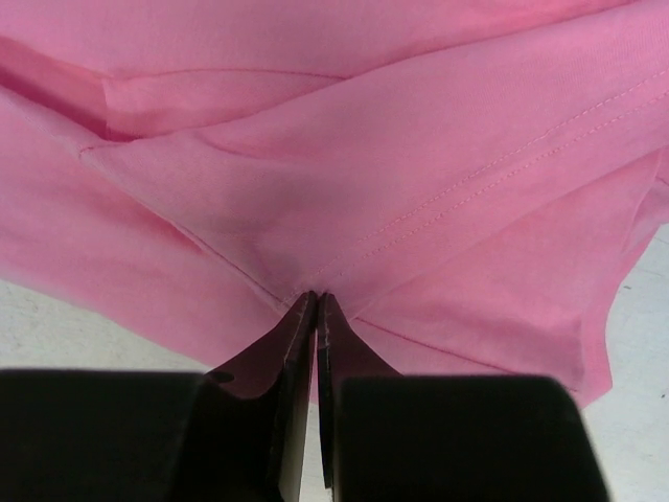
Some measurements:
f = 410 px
Q1. What's the distance from my viewpoint to the spot at (532, 184) in cm?
A1. 14.8 cm

Q2. Of the spot at (561, 343) and the spot at (390, 133), which sits deeper in the scene?
A2. The spot at (561, 343)

Q3. what depth is the spot at (86, 215) at
Use cm.
A3. 15.8 cm

Q4. Say the depth of the spot at (561, 252). Use cm.
A4. 15.7 cm

